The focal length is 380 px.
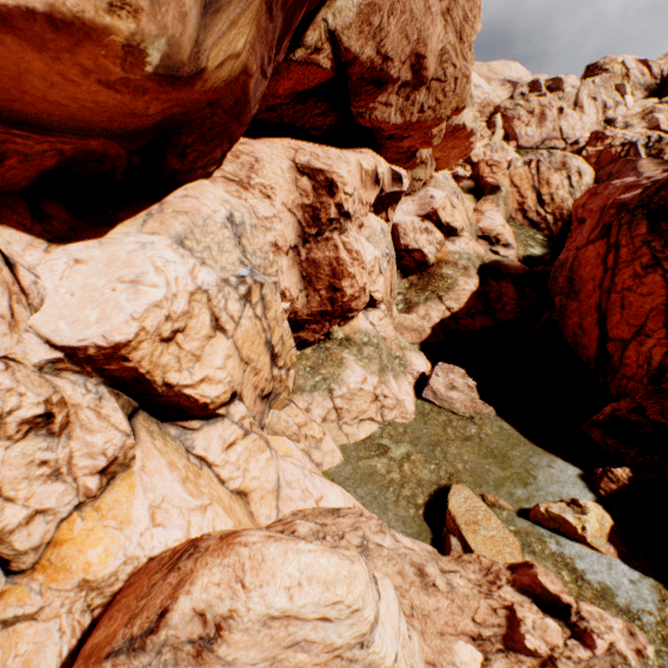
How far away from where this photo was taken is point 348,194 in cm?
1529

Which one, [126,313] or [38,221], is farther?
[38,221]

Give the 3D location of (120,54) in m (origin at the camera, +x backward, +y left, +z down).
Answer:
(-5.90, 3.16, -4.14)

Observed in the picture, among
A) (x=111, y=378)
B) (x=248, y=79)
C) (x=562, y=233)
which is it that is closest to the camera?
(x=111, y=378)

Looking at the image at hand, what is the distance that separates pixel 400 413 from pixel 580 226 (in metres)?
18.4

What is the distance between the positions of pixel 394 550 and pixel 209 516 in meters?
4.45

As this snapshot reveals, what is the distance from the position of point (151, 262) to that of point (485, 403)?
1515 centimetres

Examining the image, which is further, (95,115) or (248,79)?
(248,79)

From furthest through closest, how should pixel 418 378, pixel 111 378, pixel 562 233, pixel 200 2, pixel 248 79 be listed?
pixel 562 233, pixel 418 378, pixel 248 79, pixel 111 378, pixel 200 2

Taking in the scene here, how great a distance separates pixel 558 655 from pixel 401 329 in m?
17.1

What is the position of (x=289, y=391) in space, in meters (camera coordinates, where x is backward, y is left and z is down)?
(-14.30, 1.65, 2.20)

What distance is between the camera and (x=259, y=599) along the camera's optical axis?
460 centimetres

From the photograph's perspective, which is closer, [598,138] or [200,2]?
[200,2]

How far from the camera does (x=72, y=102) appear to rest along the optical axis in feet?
21.1

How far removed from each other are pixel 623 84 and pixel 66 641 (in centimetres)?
8008

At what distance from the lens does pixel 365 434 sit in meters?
16.2

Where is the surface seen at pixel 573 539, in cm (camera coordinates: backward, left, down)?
(-1158, -772, 663)

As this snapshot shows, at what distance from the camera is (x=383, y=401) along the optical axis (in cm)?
1706

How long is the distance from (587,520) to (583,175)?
39480 millimetres

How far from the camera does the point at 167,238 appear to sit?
29.9 ft

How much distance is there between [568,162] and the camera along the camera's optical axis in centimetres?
3849

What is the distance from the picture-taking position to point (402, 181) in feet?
70.7

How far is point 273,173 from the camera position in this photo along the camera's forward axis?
13055 millimetres
